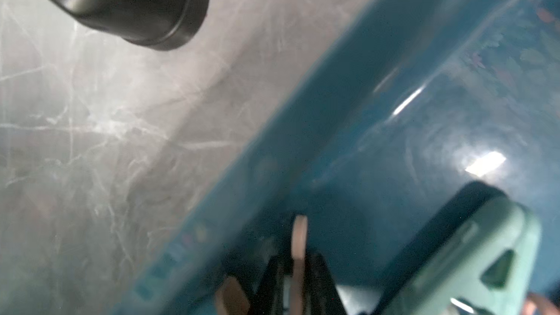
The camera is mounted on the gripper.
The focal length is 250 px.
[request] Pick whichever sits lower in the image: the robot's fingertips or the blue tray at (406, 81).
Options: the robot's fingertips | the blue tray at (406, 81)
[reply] the robot's fingertips
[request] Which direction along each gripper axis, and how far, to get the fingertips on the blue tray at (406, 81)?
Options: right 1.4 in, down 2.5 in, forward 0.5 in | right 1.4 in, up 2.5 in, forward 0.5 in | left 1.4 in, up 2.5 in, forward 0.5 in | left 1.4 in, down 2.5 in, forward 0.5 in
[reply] right 1.4 in, up 2.5 in, forward 0.5 in
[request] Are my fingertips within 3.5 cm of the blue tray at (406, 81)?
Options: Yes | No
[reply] No
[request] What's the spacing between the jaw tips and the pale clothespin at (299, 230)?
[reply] 0.7 in
